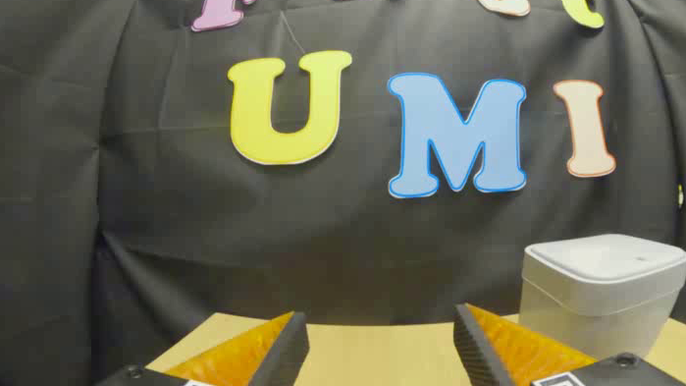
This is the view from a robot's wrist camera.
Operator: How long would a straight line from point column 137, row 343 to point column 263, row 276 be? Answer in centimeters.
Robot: Approx. 50.5 centimeters
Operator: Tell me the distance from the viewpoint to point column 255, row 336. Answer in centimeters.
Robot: Approx. 11.2 centimeters
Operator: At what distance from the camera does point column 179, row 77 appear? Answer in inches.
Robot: Approx. 24.2 inches
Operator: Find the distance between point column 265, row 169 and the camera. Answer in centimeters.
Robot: Approx. 59.7 centimeters
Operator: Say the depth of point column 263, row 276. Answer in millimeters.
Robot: Approx. 613 millimeters
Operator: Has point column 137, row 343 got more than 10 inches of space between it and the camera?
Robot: Yes
